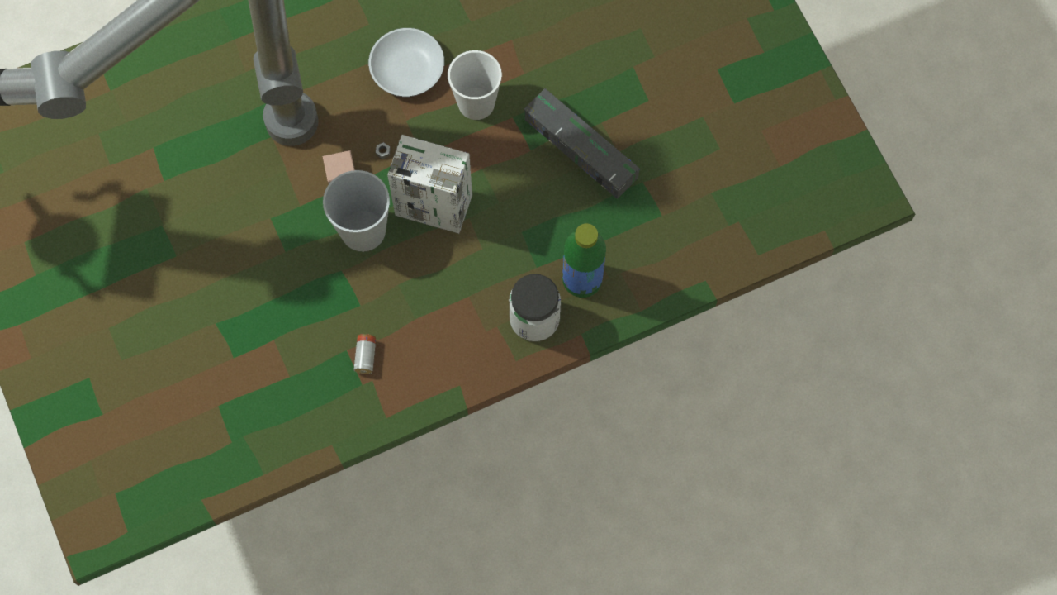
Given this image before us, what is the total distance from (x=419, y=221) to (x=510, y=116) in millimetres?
212

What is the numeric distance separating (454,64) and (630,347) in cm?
94.1

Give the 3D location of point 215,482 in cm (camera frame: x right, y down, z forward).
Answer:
(-42.7, 25.2, 243.7)

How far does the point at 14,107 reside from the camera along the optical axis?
261.6 cm

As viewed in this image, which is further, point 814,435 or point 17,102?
point 814,435

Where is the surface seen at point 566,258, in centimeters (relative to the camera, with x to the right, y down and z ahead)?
(5.2, -5.3, 241.3)

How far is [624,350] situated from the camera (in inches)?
130.94

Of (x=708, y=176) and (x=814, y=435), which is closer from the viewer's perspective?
(x=708, y=176)

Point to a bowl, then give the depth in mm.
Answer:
(406,62), 2637 mm

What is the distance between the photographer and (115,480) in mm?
2437

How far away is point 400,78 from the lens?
2629mm

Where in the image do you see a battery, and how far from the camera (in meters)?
[365,354], 2.469 meters

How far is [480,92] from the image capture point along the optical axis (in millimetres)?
2622

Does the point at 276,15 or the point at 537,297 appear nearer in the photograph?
the point at 276,15

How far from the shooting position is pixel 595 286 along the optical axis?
2.496 metres

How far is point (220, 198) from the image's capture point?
2.571m

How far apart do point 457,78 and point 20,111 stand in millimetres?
645

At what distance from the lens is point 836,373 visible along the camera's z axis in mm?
3313

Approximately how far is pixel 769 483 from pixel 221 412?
117.4 centimetres
